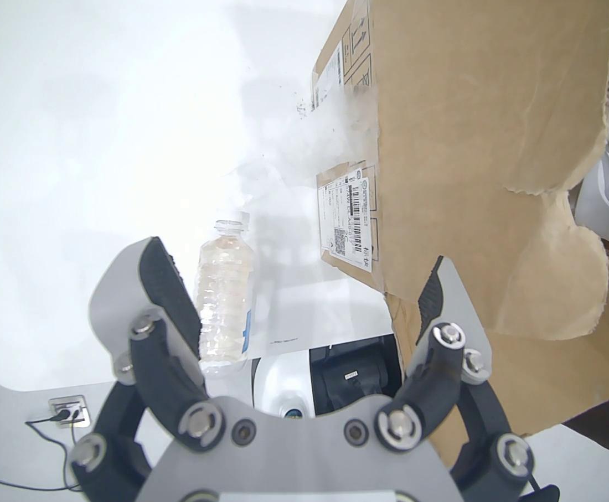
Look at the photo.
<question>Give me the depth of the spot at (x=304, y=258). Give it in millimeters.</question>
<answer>348 mm.</answer>
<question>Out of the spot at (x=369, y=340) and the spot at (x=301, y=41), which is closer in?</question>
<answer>The spot at (x=301, y=41).</answer>
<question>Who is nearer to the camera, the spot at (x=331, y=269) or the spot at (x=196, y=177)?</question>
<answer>The spot at (x=196, y=177).</answer>
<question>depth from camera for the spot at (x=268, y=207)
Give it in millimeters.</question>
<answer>326 mm.</answer>
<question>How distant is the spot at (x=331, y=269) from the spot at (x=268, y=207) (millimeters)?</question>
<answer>117 mm.</answer>
